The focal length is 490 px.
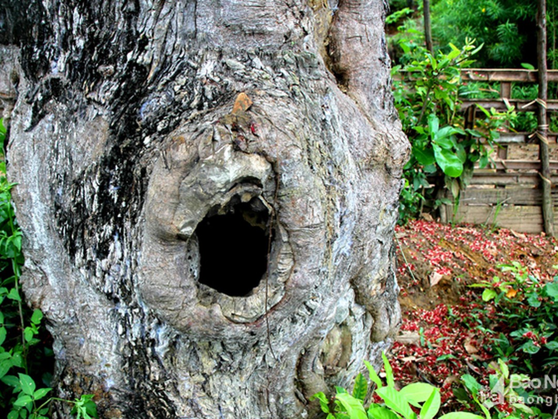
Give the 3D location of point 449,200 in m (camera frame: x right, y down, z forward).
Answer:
(1.60, -0.09, 4.63)

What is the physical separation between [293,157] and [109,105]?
2.44 feet

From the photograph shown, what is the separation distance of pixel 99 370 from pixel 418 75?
3.69 meters

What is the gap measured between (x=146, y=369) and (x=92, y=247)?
520 millimetres

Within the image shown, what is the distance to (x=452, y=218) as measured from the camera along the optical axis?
4.73m

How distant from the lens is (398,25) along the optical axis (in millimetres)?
10038

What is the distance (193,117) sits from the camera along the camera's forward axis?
1.63 m

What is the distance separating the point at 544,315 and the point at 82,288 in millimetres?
2555

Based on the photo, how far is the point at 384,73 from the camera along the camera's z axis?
7.42 ft

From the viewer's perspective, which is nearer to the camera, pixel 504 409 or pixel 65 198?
pixel 65 198

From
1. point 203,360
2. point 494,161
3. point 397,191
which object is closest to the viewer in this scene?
point 203,360

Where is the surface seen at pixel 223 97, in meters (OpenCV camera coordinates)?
(-0.19, -0.38, 1.69)

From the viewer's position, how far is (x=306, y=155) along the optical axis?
1682 millimetres

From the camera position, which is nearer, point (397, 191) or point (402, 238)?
point (397, 191)

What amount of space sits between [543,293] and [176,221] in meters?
2.40

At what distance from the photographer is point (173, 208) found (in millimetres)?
1511

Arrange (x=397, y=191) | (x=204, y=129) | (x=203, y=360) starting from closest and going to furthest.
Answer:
(x=204, y=129) < (x=203, y=360) < (x=397, y=191)

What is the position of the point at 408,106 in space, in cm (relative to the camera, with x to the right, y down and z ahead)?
(113, -90, 427)

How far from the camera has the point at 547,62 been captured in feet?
26.3

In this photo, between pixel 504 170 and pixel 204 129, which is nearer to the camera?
pixel 204 129

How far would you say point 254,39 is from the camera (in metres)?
1.78

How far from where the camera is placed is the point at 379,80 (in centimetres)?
225

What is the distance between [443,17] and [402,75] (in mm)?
5053
